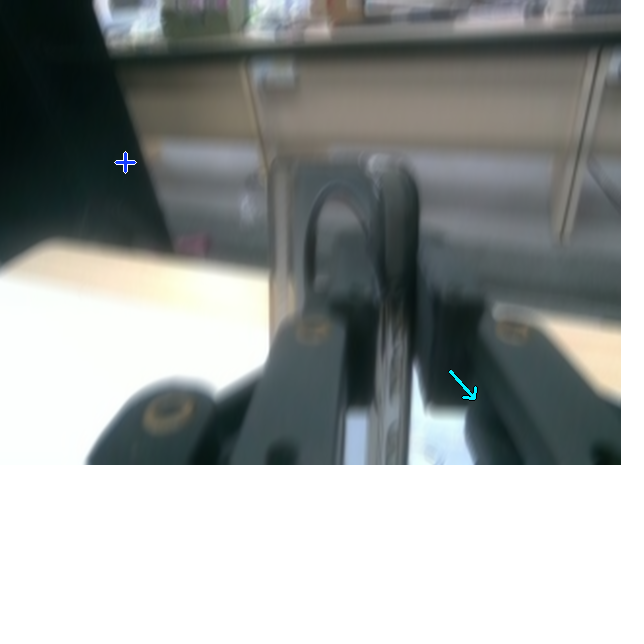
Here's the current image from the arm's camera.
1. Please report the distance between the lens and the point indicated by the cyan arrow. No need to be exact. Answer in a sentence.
The camera is 7cm from the point indicated by the cyan arrow.
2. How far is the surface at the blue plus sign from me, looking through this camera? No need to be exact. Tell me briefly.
About 143cm.
